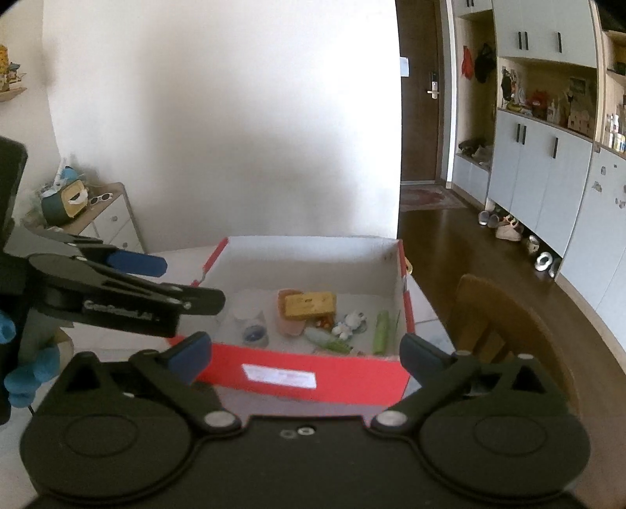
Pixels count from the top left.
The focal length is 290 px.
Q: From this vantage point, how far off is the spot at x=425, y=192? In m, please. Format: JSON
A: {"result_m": 2.672}
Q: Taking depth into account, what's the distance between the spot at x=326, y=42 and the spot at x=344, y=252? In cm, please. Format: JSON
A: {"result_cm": 96.6}
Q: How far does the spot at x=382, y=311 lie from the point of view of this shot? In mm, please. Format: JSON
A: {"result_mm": 432}
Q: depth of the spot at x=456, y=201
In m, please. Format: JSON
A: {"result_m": 2.490}
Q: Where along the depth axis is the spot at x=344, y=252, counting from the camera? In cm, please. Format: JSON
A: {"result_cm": 43.5}
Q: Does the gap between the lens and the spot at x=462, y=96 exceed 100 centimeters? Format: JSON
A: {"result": true}
